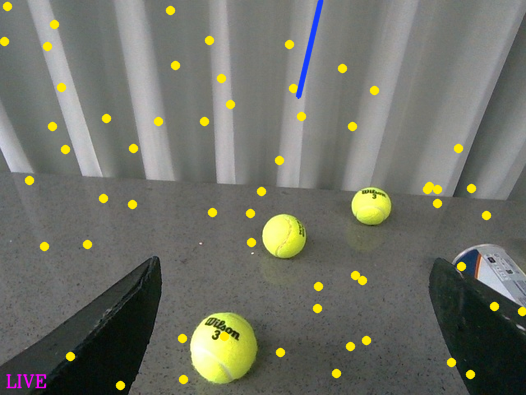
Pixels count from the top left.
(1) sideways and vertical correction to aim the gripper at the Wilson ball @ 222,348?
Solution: left 4.7 centimetres, then down 21.0 centimetres
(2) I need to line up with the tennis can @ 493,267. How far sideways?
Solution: right 26.5 centimetres
